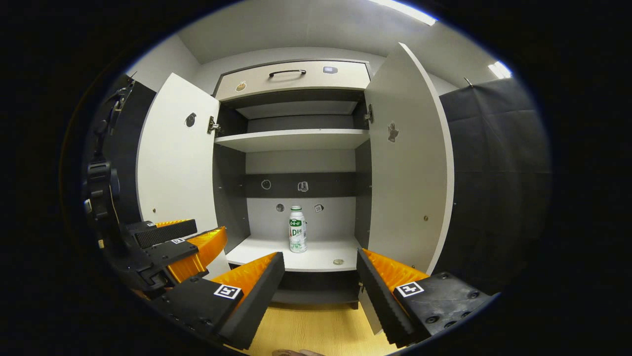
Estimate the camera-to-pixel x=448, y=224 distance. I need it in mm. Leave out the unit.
143
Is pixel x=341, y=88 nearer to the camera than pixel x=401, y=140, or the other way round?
pixel x=401, y=140
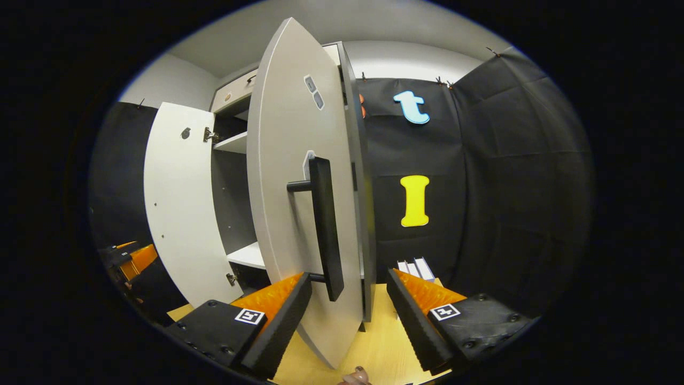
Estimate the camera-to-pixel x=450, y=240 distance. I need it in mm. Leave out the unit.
849
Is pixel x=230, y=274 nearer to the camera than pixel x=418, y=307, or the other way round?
pixel x=418, y=307
